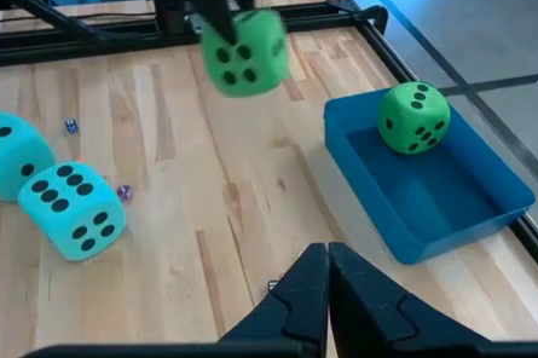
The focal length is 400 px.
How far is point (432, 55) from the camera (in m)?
2.34
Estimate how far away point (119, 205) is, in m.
0.45
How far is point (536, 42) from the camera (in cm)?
251.1
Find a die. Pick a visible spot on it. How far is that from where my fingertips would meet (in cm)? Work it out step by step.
Where the fingertips would meet: pixel (335, 264), depth: about 10.9 cm
Die: pixel (414, 110), depth: about 54.2 cm
Ahead = object depth - fingertip depth = 54.2 - 10.9 = 43.3 cm
Right of the fingertips: about 15.0 cm
Down from the fingertips: about -13.7 cm
Straight-line distance = sqrt(ahead^2 + right^2 + down^2) = sqrt(43.3^2 + 15.0^2 + (-13.7)^2) = 47.8 cm
